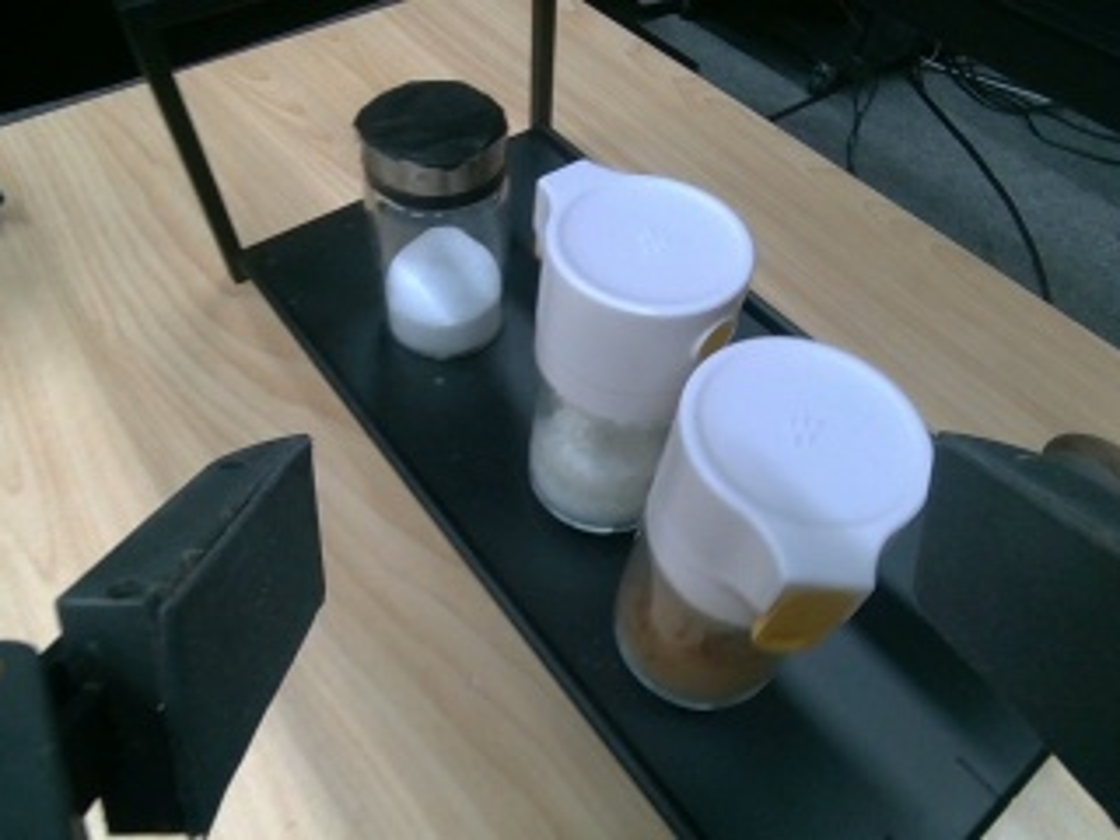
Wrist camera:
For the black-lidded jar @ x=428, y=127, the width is 5 centimeters.
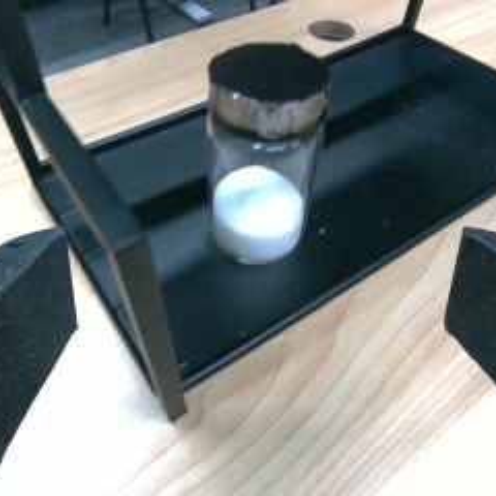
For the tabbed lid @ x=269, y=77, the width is 5 centimeters.
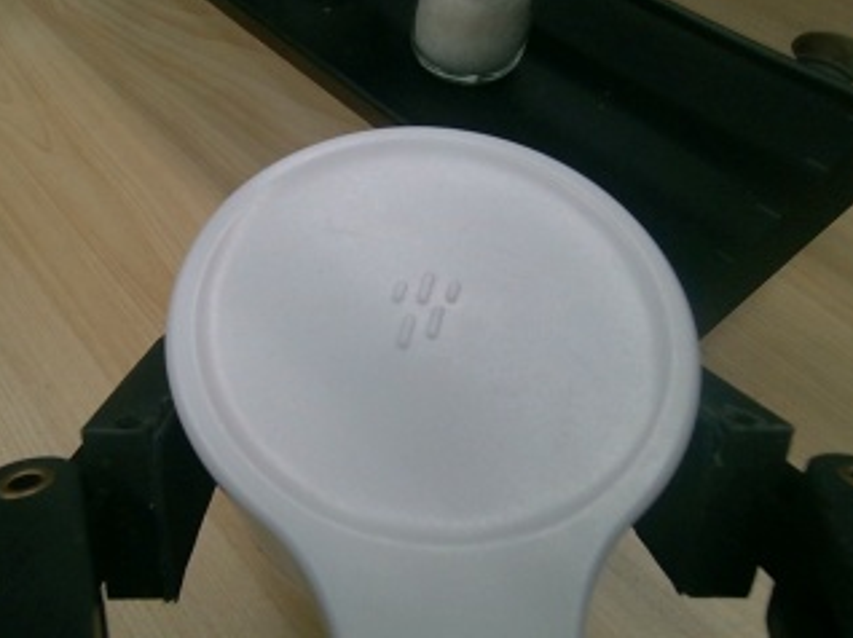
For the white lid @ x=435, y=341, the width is 6 centimeters.
